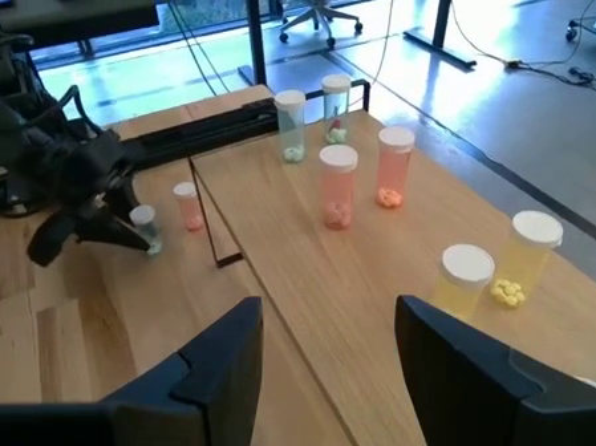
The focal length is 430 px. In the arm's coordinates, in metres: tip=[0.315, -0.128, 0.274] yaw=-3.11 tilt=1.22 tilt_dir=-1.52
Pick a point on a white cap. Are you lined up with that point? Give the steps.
White cap: pixel (467, 267)
Where the gripper would land, going straight down: below the picture
Offset right in the picture ≈ 0.074 m
Offset up in the picture ≈ 0.087 m
Picture right, in the arm's axes = (cos(yaw), sin(yaw)) = (cos(-3.11), sin(-3.11)) = (-1.000, -0.032)
Picture up, in the arm's axes = (-sin(yaw), cos(yaw)) = (0.032, -1.000)
Move = offset right · picture right + offset up · picture up = 0.074 · (-1.000, -0.032) + 0.087 · (0.032, -1.000) = (-0.071, -0.089) m
New position = tip + move = (0.315, -0.128) + (-0.071, -0.089) = (0.244, -0.217) m
Length of the move = √((-0.071)² + (-0.089)²) = 0.114 m
Lined up (within 0.02 m)? 0.114 ≥ 0.02, so no
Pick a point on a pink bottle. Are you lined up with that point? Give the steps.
Pink bottle: pixel (337, 157)
Where the gripper would land, going straight down: below the picture
Offset right in the picture ≈ 0.015 m
Offset up in the picture ≈ 0.194 m
Picture right, in the arm's axes = (cos(yaw), sin(yaw)) = (cos(-3.11), sin(-3.11)) = (-1.000, -0.032)
Picture up, in the arm's axes = (-sin(yaw), cos(yaw)) = (0.032, -1.000)
Move = offset right · picture right + offset up · picture up = 0.015 · (-1.000, -0.032) + 0.194 · (0.032, -1.000) = (-0.009, -0.194) m
New position = tip + move = (0.315, -0.128) + (-0.009, -0.194) = (0.306, -0.322) m
Length of the move = √((-0.009)² + (-0.194)²) = 0.194 m
Lined up (within 0.02 m)? 0.194 ≥ 0.02, so no
